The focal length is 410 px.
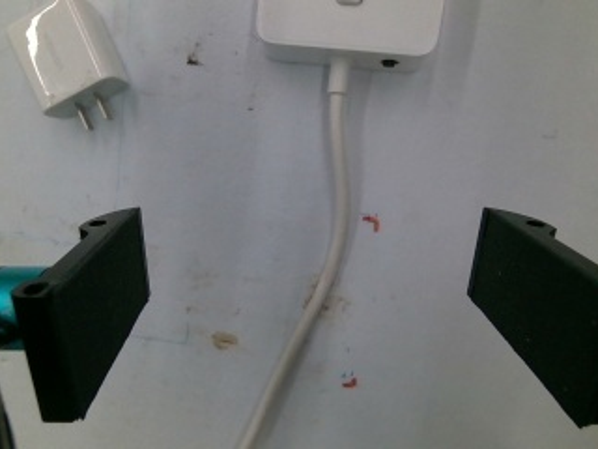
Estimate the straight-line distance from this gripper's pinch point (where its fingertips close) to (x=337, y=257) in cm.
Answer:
12.0

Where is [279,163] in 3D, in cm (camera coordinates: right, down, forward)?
(-1.1, -3.4, 23.0)

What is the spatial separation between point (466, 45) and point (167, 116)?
0.167m

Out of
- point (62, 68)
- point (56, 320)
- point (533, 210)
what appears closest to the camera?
point (56, 320)

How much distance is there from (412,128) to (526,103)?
0.059m

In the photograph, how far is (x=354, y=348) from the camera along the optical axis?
0.240 meters

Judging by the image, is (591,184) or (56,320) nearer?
(56,320)

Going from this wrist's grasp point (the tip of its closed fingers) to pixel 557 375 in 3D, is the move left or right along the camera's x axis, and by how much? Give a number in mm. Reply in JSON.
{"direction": "right", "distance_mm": 48}

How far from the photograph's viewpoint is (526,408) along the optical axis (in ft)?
0.782

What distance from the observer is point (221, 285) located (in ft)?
0.788

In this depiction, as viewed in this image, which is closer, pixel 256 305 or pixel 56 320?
pixel 56 320

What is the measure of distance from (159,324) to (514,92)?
239 millimetres

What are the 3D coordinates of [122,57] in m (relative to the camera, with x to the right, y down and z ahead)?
(-0.102, -0.097, 0.227)

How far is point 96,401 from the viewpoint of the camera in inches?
10.02

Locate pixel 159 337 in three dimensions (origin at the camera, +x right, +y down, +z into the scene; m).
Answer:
(-0.087, 0.070, 0.247)

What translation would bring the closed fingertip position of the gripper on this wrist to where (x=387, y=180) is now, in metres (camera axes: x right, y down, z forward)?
(0.046, -0.032, 0.114)

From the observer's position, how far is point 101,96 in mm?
222

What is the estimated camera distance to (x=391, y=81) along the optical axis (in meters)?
0.221

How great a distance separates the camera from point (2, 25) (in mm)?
228

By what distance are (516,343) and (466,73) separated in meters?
0.168

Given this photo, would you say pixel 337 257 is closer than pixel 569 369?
No

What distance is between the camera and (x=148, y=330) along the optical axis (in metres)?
0.246

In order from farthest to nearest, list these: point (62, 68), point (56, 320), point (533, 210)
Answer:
point (533, 210)
point (62, 68)
point (56, 320)

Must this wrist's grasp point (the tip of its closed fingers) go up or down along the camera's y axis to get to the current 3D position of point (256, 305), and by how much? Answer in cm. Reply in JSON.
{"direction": "down", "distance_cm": 4.1}

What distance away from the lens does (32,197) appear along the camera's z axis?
0.788ft

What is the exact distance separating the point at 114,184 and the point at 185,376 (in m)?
0.126

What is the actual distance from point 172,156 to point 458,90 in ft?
0.530
